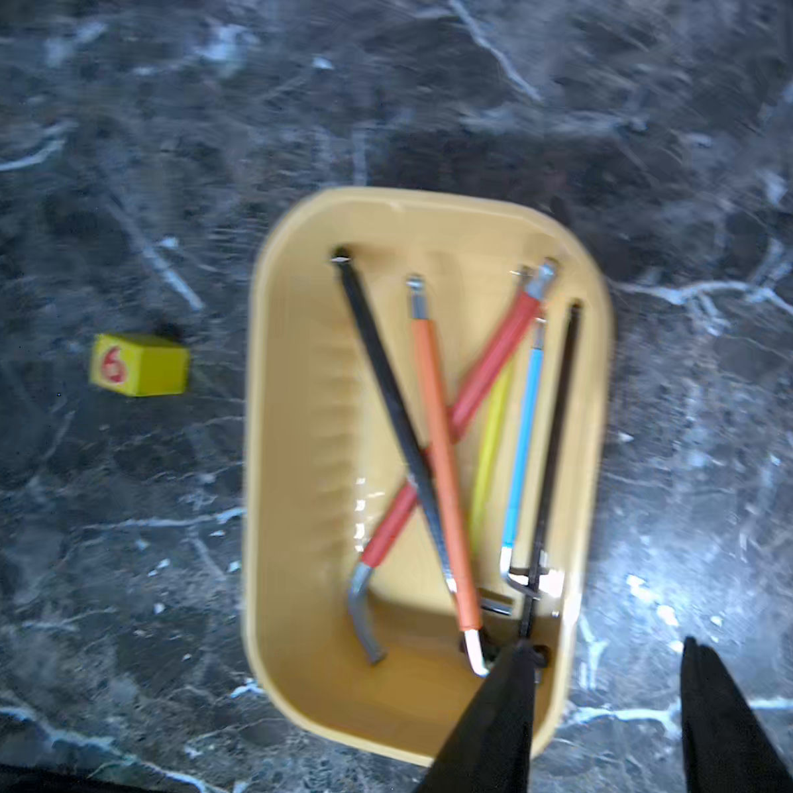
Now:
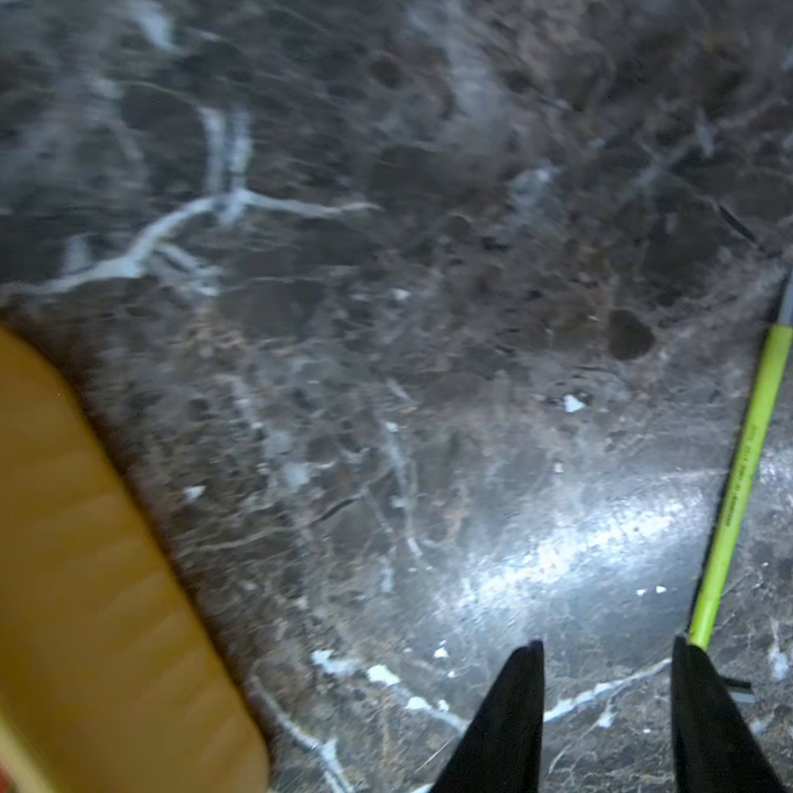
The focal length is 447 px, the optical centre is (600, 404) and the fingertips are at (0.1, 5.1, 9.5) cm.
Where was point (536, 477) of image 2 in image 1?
out of view
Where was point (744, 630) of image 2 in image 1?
out of view
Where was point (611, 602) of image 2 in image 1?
out of view
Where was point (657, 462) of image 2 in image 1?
out of view
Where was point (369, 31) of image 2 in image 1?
out of view
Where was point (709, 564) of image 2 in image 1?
out of view
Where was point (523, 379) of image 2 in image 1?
out of view
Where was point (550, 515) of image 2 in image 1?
out of view
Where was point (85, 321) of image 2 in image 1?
[627, 312]
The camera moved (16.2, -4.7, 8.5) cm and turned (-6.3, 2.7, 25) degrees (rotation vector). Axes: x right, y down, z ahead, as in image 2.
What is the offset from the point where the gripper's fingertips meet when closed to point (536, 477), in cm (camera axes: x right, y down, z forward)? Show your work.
Same point in image 1: out of view, so can't triangulate
Depth ≈ 17.2 cm
Right of the camera ≈ -2.5 cm
Down from the camera ≈ 2.6 cm
From the fingertips = (right, down, depth) - fingertips = (-2.5, 2.6, 17.2) - (0.1, 5.1, 9.5) = (-2.6, -2.5, 7.7) cm
Would closing now pinch that exact spot? no
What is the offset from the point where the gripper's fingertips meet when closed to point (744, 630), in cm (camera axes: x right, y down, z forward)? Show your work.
Same point in image 1: out of view, so can't triangulate
Depth ≈ 18.5 cm
Right of the camera ≈ 5.9 cm
Down from the camera ≈ 8.7 cm
From the fingertips = (right, down, depth) - fingertips = (5.9, 8.7, 18.5) - (0.1, 5.1, 9.5) = (5.8, 3.6, 9.0) cm
Would closing now pinch that exact spot? no
